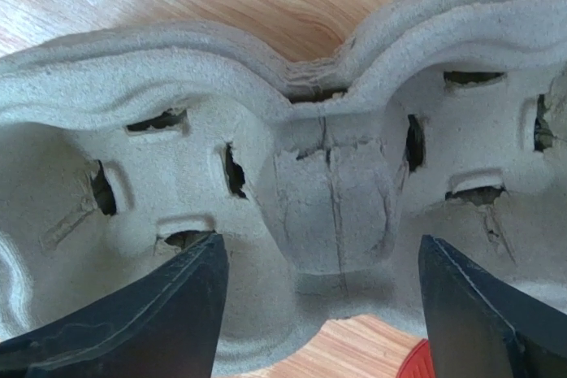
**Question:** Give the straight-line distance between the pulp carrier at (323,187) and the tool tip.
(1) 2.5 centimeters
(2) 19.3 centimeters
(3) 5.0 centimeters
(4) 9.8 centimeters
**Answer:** 1

